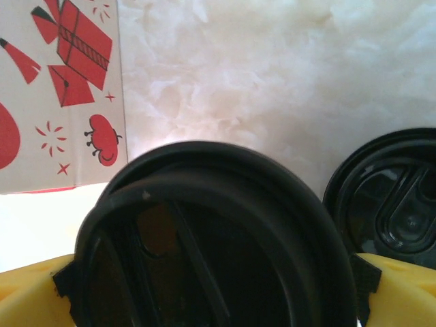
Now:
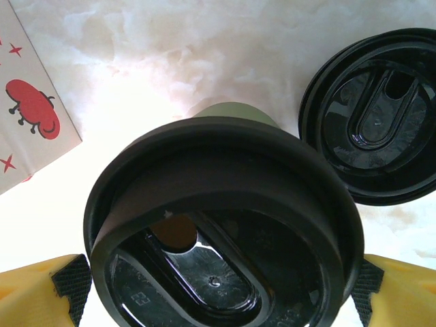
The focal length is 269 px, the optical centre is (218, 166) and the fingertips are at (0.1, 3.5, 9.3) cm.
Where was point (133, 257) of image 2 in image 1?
[113, 245]
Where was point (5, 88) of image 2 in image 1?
[89, 118]
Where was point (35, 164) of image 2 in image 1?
[83, 179]
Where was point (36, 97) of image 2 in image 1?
[108, 131]
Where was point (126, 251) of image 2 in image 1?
[109, 237]
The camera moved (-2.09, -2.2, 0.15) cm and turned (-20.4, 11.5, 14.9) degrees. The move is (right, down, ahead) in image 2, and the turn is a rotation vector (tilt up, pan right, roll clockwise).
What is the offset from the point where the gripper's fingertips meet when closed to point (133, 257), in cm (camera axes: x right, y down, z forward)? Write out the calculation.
In image 1: (113, 245)
Lens distortion: small
With the camera's turn undone = (113, 245) rotated by (20.4, -11.5, -14.9) degrees = (67, 183)
Shift in y = 183 - 257 = -74 px
Pixels from centre = 183 - 166 = 17 px
Depth = (focal length × move down - pixels from centre × move ahead) / shift = (269 × (-2.2) - 17 × 0.15) / (-74) = (-591.8 - 2.55) / (-74) = -594.35 / (-74) = 8.0 cm
Right of the camera = (x - centre x) × depth / focal length = (133 - 218) × 8.0 / 269 = -2.5 cm
Down from the camera = (y - centre y) × depth / focal length = (257 - 166) × 8.0 / 269 = 2.7 cm
From the fingertips = (right, down, depth) - fingertips = (-2.5, 2.7, 8.0) - (0.1, 3.5, 9.3) = (-2.6, -0.8, -1.3) cm
Would closing now pinch that exact spot? maybe
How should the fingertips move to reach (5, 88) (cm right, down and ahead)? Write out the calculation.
In image 1: (89, 118)
Lens distortion: small
With the camera's turn undone = (89, 118) rotated by (20.4, -11.5, -14.9) degrees = (-34, 49)
Shift in x = -34 - 5 = -39 px
Pixels from centre = -34 - 218 = -252 px
Depth = (focal length × move right - pixels from centre × move ahead) / shift = (269 × (-2.09) - (-252) × 0.15) / (-39) = (-562.21 - (-37.8)) / (-39) = -524.41 / (-39) = 13.4 cm
Right of the camera = (x - centre x) × depth / focal length = (5 - 218) × 13.4 / 269 = -10.6 cm
Down from the camera = (y - centre y) × depth / focal length = (88 - 166) × 13.4 / 269 = -3.9 cm
From the fingertips = (right, down, depth) - fingertips = (-10.6, -3.9, 13.4) - (0.1, 3.5, 9.3) = (-10.7, -7.4, 4.1) cm
Would closing now pinch that exact spot? no
